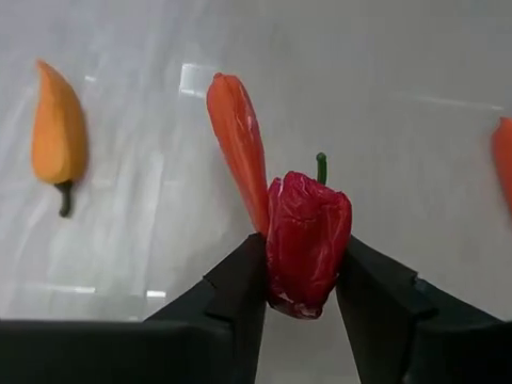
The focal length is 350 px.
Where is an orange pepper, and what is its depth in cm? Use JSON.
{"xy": [239, 134], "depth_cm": 10.3}
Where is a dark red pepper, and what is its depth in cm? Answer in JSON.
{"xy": [306, 242], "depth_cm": 8.5}
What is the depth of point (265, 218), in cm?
9.6
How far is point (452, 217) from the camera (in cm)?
15.7
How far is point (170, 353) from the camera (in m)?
0.035
